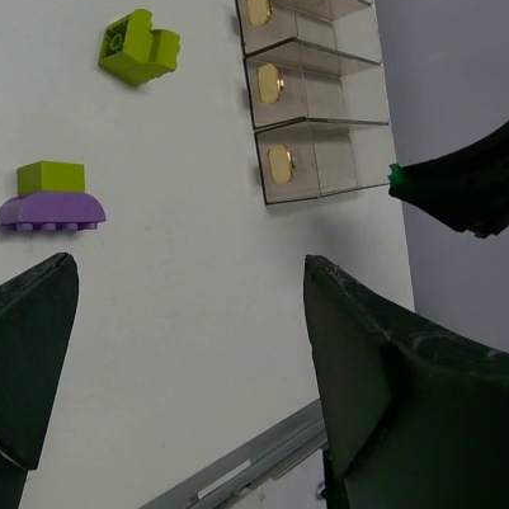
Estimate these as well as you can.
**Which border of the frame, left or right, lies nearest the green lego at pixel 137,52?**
Left

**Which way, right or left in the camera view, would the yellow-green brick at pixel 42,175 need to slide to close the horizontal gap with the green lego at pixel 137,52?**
Right

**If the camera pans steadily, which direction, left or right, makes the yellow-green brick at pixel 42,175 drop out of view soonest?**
Right

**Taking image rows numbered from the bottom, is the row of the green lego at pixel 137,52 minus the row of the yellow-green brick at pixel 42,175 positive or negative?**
Positive

